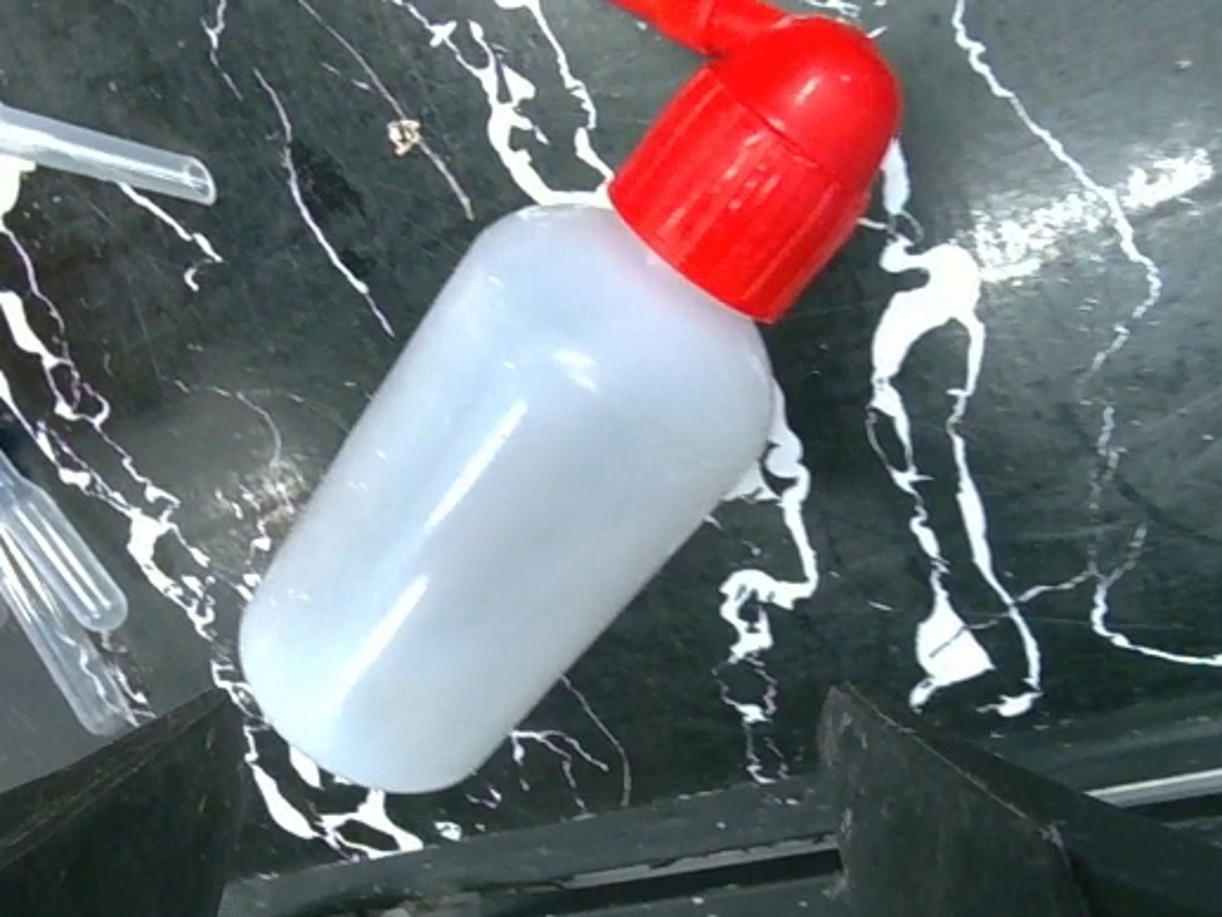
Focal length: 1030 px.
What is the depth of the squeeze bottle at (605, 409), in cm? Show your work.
Physical size ≈ 5.6 cm
Opposite edges: (437, 297), (726, 490)
Apparent size = sqrt((726 - 437)^2 + (490 - 297)^2) = 348 px
Distance from the camera = focal length * physical size / apparent size = 1030 * 5.6 / 348 = 16.6 cm
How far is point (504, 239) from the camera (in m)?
0.157
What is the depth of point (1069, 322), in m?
0.184
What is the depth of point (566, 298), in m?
0.150
